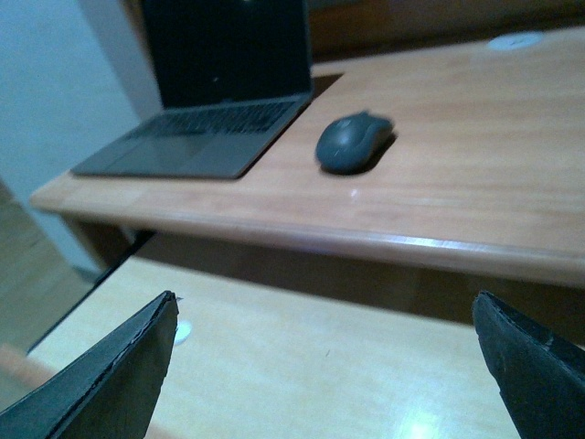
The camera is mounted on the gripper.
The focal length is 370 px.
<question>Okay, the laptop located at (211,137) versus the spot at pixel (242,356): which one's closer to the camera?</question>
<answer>The spot at pixel (242,356), by the look of it.</answer>
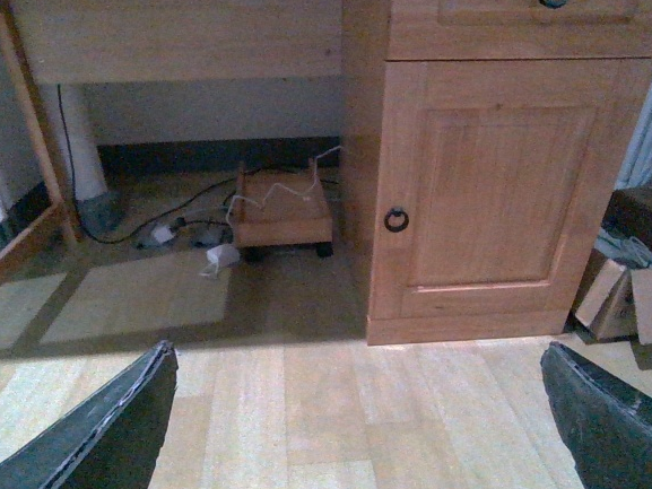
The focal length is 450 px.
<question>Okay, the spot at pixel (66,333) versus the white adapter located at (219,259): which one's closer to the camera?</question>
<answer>The spot at pixel (66,333), by the look of it.</answer>
